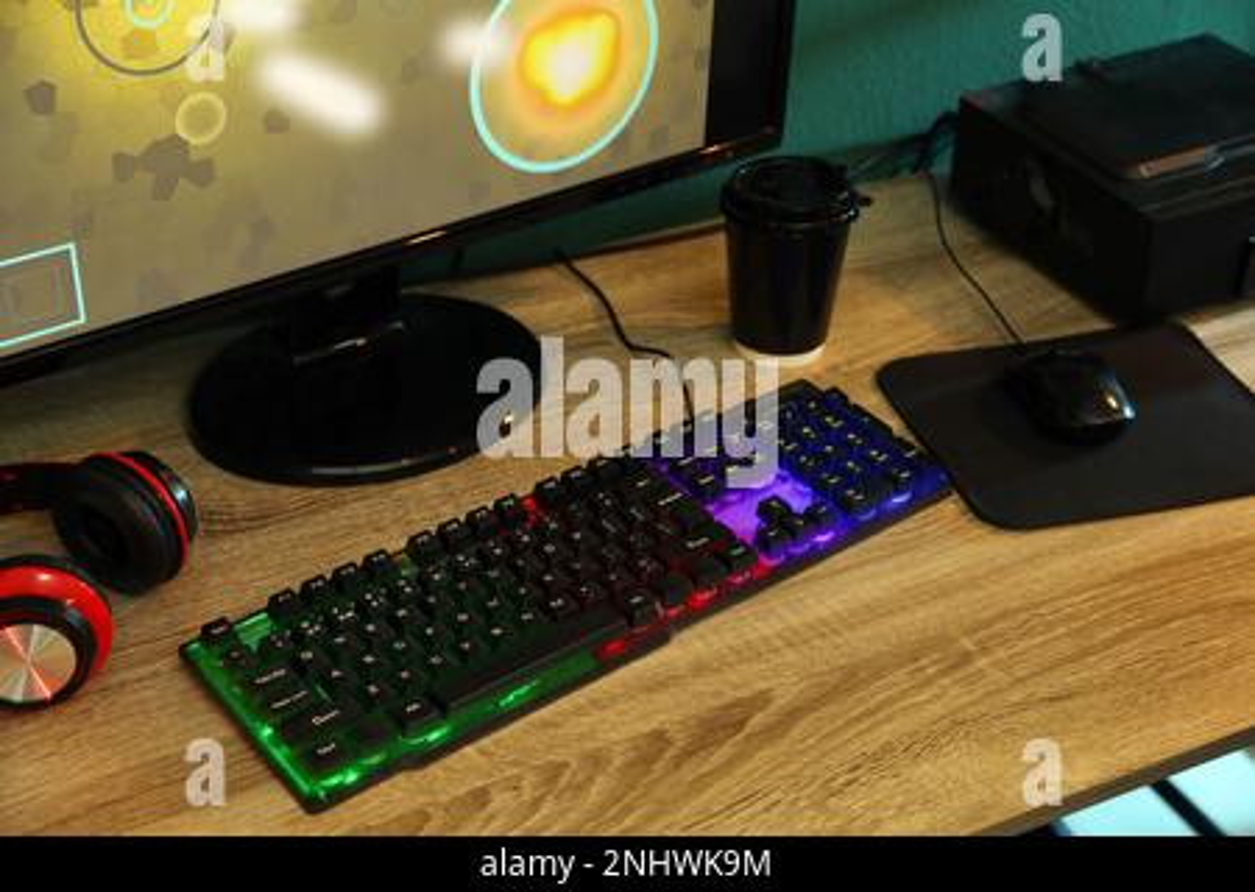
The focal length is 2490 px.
how far the keyboard key near (531, 659) from the black coffee cup near (787, 255)
(in m) Just the number. 0.34
Tell me which is bigger: the monitor stand near (355, 386) or the black coffee cup near (787, 255). monitor stand
Quick one: is the black coffee cup near (787, 255) under 0.05 m wide? True or false? False
Depth reading at the monitor stand near (355, 386), in m? Just the number. 1.45
I want the one farther from the camera, the black coffee cup near (787, 255) or the keyboard key near (531, 659). black coffee cup
